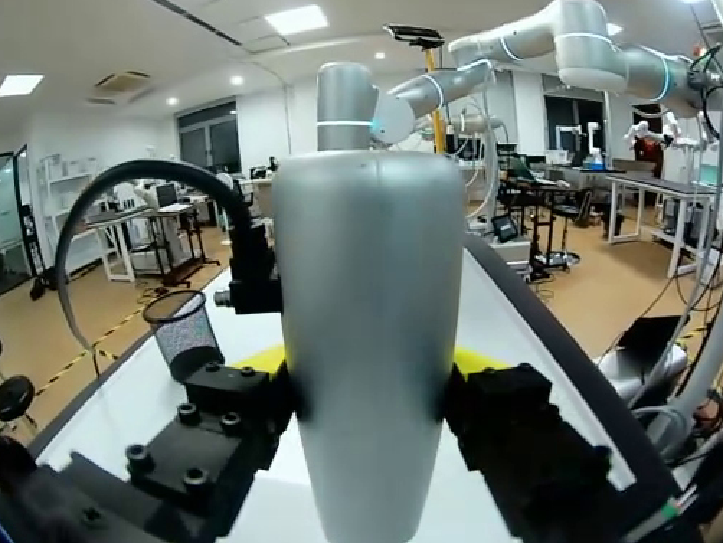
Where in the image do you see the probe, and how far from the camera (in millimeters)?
[369,259], 70 millimeters

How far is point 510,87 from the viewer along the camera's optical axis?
4.221m

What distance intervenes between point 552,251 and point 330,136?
2.626 metres

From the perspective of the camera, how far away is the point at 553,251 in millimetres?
2387

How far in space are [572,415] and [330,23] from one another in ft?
12.715

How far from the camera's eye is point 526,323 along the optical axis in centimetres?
38.7

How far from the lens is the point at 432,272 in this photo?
0.075m

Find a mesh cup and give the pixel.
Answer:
(182,327)

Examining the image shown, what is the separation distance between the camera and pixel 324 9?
226.8 cm

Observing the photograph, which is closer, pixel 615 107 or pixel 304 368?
pixel 304 368

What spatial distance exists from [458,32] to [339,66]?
3.922 m

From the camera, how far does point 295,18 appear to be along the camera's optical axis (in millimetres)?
2326

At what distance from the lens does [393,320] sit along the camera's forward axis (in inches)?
2.95

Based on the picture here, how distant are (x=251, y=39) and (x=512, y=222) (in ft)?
11.638

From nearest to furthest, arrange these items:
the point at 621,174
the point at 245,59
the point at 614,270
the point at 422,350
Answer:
the point at 422,350 < the point at 614,270 < the point at 621,174 < the point at 245,59

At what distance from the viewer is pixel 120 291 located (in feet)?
8.334

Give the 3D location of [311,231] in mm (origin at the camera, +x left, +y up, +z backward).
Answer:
(12, 10, -72)

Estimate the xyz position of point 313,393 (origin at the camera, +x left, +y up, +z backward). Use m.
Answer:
(0.015, -0.037, -0.087)
